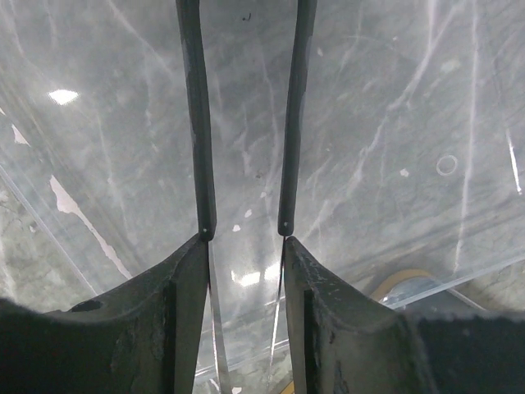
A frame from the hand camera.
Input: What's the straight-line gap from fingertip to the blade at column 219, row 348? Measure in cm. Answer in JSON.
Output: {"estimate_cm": 11}
